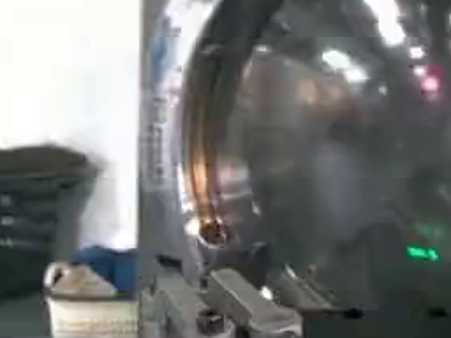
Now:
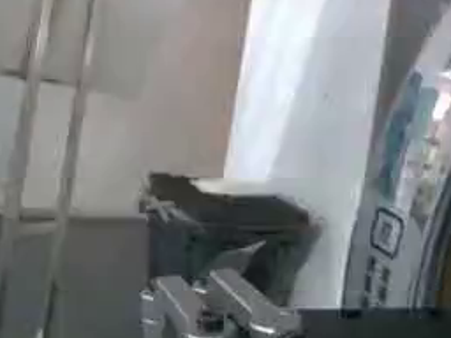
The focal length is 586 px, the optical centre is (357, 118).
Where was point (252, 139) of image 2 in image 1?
[11, 94]
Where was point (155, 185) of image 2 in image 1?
out of view
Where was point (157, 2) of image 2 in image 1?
out of view
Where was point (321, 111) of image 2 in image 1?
[82, 59]
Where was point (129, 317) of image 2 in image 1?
out of view
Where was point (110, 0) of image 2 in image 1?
out of view
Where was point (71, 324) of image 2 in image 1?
out of view
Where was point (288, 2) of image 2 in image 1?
out of view
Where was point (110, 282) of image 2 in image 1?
out of view
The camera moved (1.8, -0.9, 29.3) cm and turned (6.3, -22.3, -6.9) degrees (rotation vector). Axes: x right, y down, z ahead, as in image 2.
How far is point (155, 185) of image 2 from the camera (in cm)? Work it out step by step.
In image 1: out of view, so can't triangulate
Estimated depth ≈ 166.9 cm
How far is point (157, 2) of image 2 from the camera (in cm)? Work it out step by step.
In image 1: out of view, so can't triangulate
Estimated depth ≈ 150.3 cm
